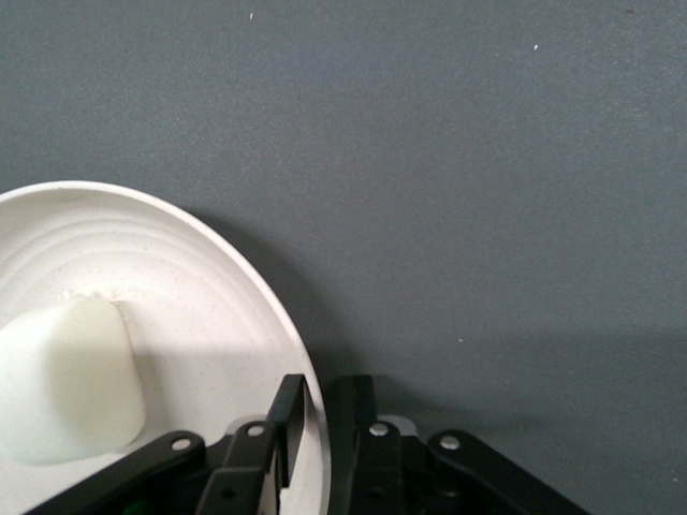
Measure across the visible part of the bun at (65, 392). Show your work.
Real size: about 5.3 cm
Endpoints: (48, 307), (79, 459)
Size in pixels = sqrt((79 - 48)^2 + (459 - 307)^2) = 155 px
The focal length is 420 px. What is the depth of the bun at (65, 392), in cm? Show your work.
Distance from the camera = focal length * real size / size in pixels = 420 * 5.3 / 155 = 14.4 cm
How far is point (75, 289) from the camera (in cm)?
17.5
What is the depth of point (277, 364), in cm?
16.4
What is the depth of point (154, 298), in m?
0.171
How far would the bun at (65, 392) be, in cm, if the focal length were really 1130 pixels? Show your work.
Distance from the camera = focal length * real size / size in pixels = 1130 * 5.3 / 155 = 38.6 cm
